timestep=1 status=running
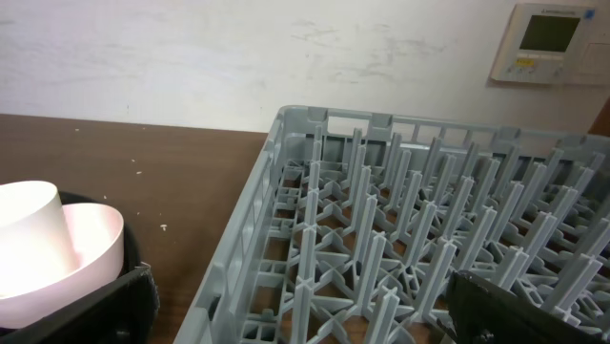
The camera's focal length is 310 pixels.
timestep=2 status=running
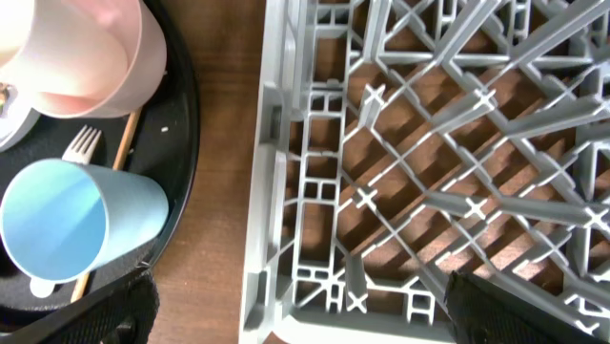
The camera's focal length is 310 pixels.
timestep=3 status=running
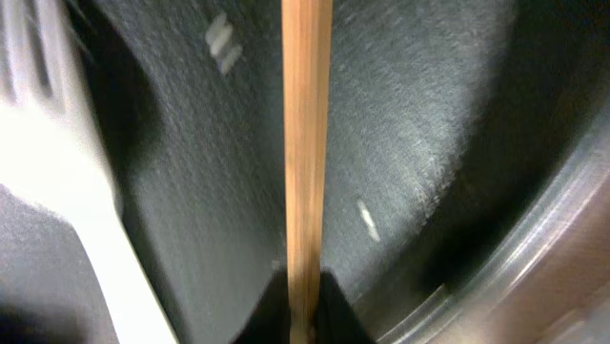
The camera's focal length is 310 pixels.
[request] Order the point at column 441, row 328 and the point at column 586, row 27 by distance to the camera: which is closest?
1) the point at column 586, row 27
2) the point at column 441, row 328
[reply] 1
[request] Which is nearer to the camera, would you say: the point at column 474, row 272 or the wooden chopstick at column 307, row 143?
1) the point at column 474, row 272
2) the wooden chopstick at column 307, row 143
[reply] 2
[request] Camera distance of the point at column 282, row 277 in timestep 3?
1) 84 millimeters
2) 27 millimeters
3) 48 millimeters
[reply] 1
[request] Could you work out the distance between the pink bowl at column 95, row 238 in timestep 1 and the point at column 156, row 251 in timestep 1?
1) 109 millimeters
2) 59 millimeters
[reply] 2
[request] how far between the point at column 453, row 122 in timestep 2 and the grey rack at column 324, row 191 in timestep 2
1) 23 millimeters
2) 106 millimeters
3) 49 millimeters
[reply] 2
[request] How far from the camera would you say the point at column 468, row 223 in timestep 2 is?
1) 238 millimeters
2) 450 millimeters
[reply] 1
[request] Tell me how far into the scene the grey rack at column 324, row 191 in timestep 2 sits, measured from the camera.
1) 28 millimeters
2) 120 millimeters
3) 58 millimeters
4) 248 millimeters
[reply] 4
